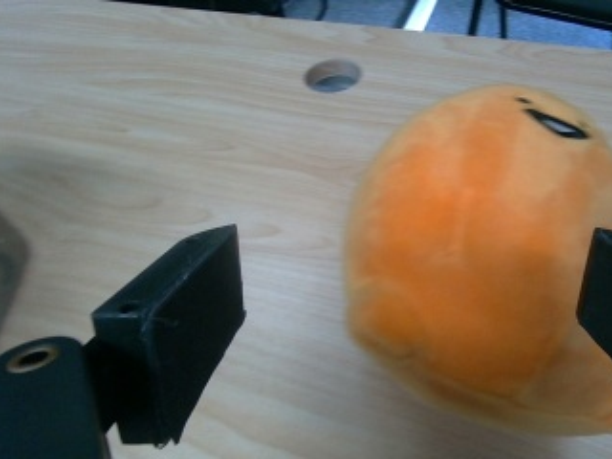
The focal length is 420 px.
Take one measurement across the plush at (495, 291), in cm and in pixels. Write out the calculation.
Real span ≈ 12.9 cm
Endpoints: (491, 85), (498, 423)
Span in pixels = sqrt((498 - 491)^2 + (423 - 85)^2) = 338 px
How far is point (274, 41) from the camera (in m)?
0.40
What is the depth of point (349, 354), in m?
0.21
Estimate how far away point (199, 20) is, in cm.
43.7
